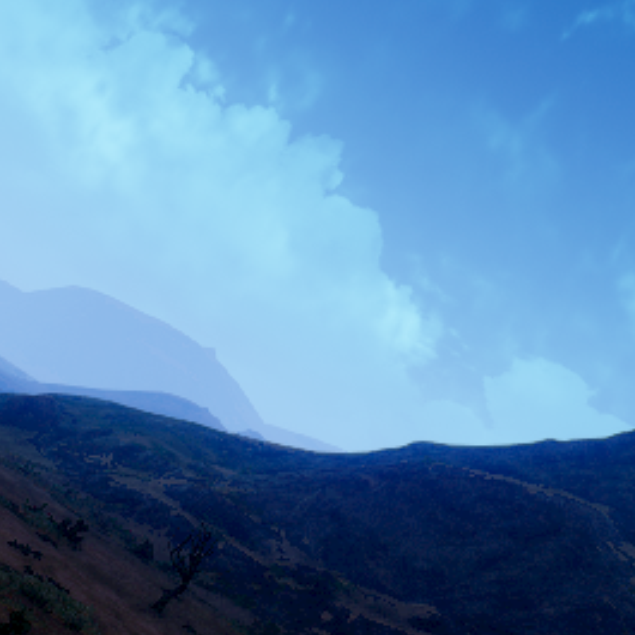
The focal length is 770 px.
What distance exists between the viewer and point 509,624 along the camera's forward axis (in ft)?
95.4

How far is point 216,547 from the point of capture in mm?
31400

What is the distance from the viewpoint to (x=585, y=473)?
4889 cm

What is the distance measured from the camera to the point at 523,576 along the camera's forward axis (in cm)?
3299

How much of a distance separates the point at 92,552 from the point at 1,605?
10591 mm

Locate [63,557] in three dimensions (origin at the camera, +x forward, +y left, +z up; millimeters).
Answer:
(16970, 5365, -4792)

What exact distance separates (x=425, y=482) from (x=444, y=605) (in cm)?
904

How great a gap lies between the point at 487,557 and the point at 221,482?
15.1 meters

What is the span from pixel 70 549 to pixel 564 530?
23134mm

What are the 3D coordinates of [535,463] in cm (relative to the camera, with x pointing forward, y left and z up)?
(5071, -1332, -841)

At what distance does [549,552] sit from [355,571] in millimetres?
8028

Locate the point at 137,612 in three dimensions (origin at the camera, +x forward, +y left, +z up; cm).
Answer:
(1588, 352, -544)

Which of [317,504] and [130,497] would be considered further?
[317,504]

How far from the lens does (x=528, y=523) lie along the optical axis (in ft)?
117

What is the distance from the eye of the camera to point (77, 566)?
16914mm

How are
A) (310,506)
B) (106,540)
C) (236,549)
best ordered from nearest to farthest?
(106,540) < (236,549) < (310,506)

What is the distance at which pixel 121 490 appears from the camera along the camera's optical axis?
121 feet

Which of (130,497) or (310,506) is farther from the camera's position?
(310,506)

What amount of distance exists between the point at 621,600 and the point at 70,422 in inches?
1384

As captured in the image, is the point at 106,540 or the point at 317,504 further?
the point at 317,504

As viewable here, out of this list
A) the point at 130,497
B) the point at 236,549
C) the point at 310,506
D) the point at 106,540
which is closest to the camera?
the point at 106,540

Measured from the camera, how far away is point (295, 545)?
116 feet

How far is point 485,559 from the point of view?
34625 millimetres
